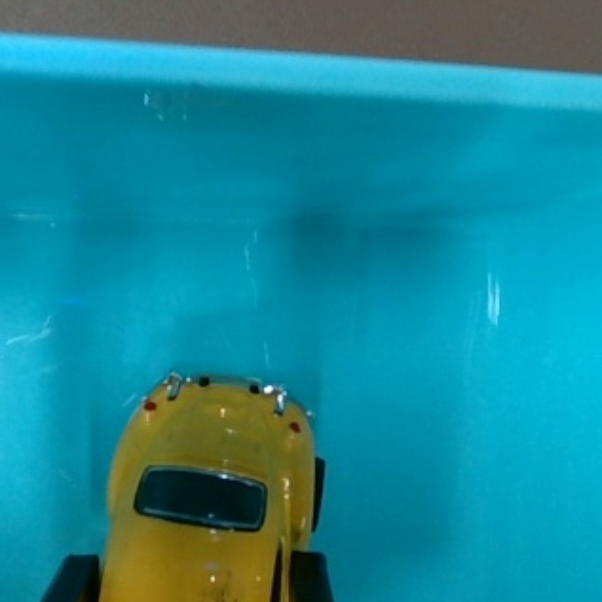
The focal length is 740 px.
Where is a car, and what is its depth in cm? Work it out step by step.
Pixel: (204, 582)
Opposite edges: (100, 563), (291, 587)
Size in pixels = √((291 - 100)² + (587 - 563)²) = 193 px
Physical size ≈ 3.8 cm
Depth = focal length · physical size / size in pixels = 740 · 3.8 / 193 = 14.6 cm
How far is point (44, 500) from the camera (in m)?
0.179
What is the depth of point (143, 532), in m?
0.141
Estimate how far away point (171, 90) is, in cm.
9.1
